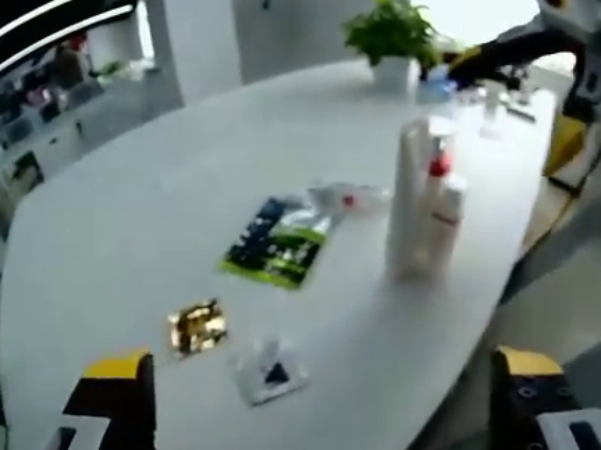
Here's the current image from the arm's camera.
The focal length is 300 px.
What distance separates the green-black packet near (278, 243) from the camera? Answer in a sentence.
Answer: The scene depth at the green-black packet near (278, 243) is 38.5cm.
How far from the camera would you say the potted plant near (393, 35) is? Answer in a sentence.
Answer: The z-distance from the camera to the potted plant near (393, 35) is 81.4cm.
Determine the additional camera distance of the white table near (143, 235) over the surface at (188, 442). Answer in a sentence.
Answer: Relative to the camera, the white table near (143, 235) is deeper than the surface at (188, 442) by 23.6cm.
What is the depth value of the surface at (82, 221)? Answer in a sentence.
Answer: The distance between the camera and the surface at (82, 221) comes out to 49.8cm.
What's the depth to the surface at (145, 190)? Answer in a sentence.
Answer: The range from the camera to the surface at (145, 190) is 54.9cm.
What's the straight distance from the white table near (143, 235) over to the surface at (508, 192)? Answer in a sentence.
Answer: The vector from the white table near (143, 235) to the surface at (508, 192) has a length of 62.7cm.
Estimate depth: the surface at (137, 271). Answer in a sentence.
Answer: The camera sees the surface at (137, 271) at a depth of 37.4cm.
